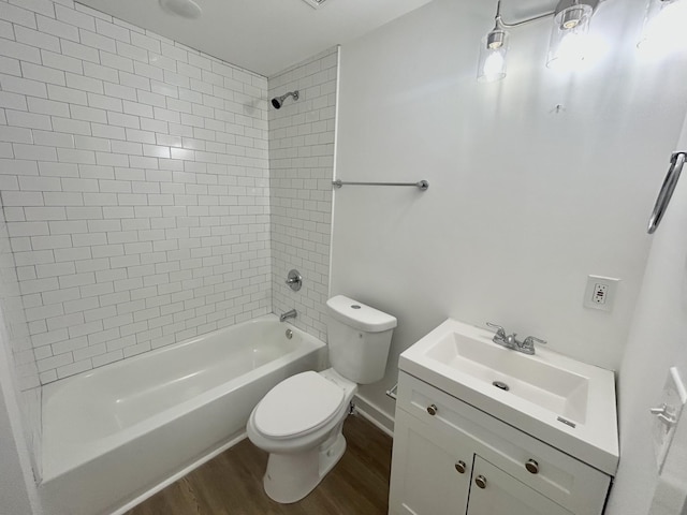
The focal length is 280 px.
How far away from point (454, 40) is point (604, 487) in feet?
5.48

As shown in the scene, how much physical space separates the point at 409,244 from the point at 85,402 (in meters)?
2.06

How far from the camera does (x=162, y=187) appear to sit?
179 cm

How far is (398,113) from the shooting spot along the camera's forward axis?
148cm

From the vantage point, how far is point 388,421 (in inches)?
70.7

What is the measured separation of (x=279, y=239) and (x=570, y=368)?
1.96m

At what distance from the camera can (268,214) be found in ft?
7.75

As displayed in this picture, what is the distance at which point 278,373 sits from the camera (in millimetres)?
1796

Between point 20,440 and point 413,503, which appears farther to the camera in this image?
point 413,503

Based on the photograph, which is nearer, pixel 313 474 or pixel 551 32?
pixel 551 32

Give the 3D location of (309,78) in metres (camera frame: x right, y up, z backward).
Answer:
(-0.23, 1.19, -1.88)

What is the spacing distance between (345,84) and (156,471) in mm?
2310

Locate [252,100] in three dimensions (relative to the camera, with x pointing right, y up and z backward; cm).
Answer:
(-68, 118, -211)

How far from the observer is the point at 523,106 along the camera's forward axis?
1112 millimetres

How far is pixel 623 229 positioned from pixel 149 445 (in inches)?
84.2

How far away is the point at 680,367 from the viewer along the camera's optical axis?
43 centimetres

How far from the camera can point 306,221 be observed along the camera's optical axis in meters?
2.06

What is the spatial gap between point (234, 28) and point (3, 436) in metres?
1.97

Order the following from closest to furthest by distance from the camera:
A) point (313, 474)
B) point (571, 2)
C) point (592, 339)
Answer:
1. point (571, 2)
2. point (592, 339)
3. point (313, 474)

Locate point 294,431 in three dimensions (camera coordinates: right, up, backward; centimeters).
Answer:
(-21, -77, -123)

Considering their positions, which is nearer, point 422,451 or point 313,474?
point 422,451

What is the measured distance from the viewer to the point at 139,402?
182cm

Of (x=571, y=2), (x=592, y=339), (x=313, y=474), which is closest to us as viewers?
(x=571, y=2)
